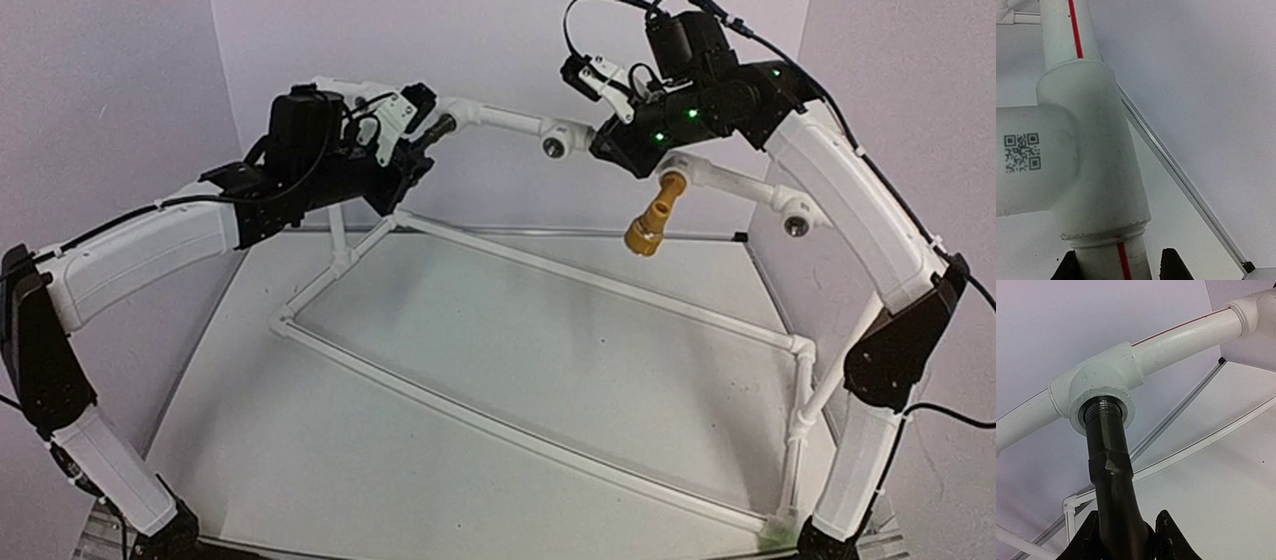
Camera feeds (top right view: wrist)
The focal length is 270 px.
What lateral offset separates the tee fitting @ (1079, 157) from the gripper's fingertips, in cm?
Left 1.6 centimeters
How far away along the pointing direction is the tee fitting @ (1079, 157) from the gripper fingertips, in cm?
0.9 centimeters
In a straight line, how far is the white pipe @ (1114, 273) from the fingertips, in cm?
2.0 centimeters
